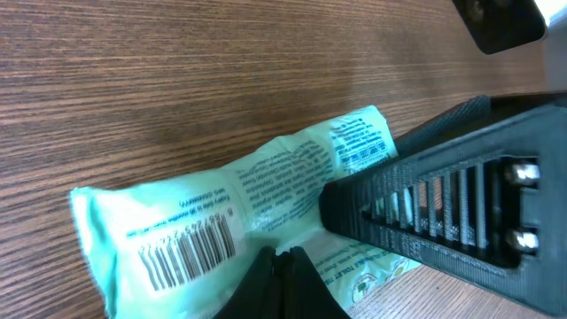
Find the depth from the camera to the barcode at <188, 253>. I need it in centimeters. 9.4 cm.
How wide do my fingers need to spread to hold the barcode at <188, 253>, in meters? Around 0.016 m, I'd say.
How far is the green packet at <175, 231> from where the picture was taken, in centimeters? It's about 9.3 cm away.
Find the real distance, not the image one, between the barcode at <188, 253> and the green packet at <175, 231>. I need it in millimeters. Close to 8 mm.
